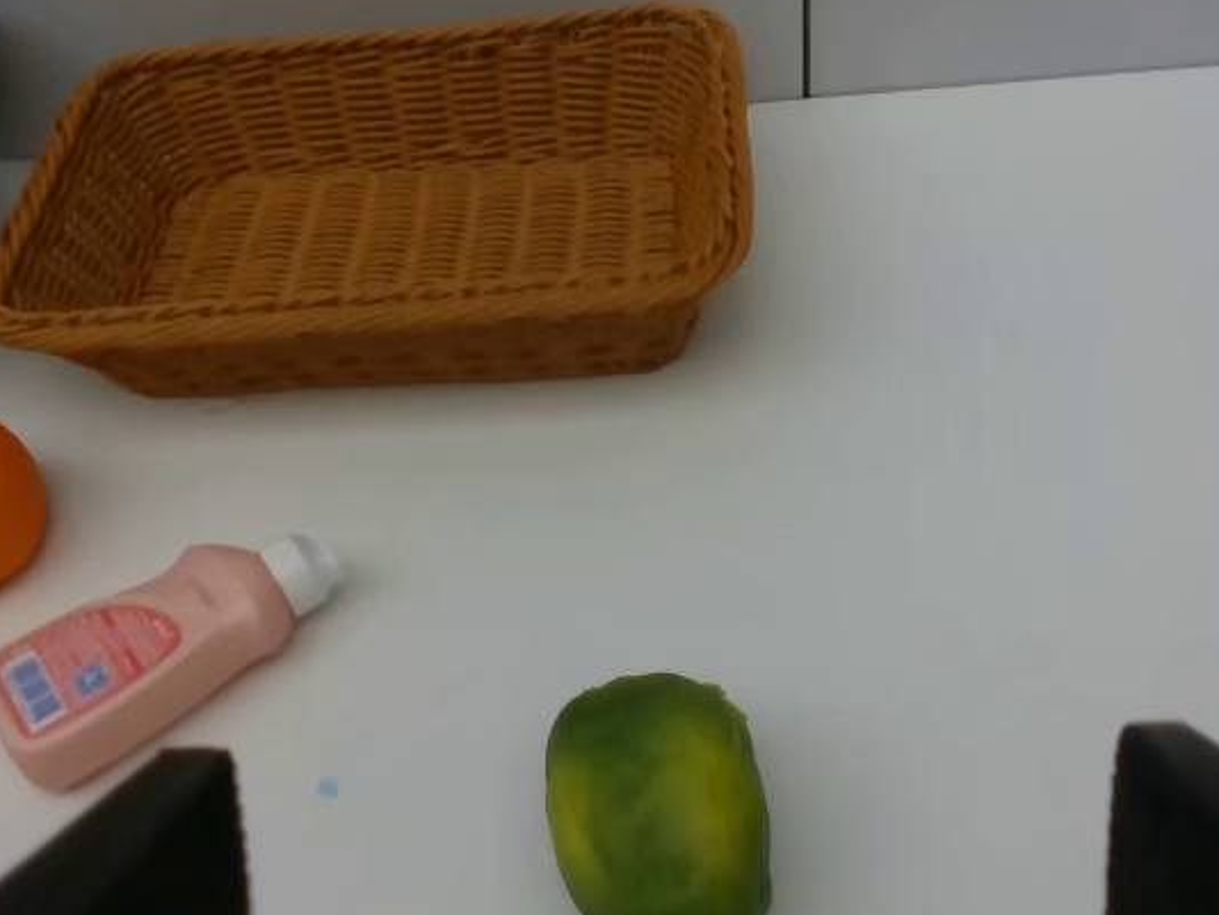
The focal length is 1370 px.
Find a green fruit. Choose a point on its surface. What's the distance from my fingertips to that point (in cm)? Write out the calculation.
Where the fingertips would meet: at (681, 809), depth ~ 12.0 cm
Green fruit: at (658, 820), depth ~ 35.6 cm
Ahead = object depth - fingertip depth = 35.6 - 12.0 = 23.6 cm
Right of the fingertips ~ 0.3 cm
Down from the fingertips ~ 6.3 cm
Total distance = sqrt(ahead**2 + right**2 + down**2) = sqrt(23.6**2 + 0.3**2 + 6.3**2) = 24.4 cm
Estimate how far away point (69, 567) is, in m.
0.518
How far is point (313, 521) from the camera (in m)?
0.522
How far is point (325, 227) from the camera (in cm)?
64.8
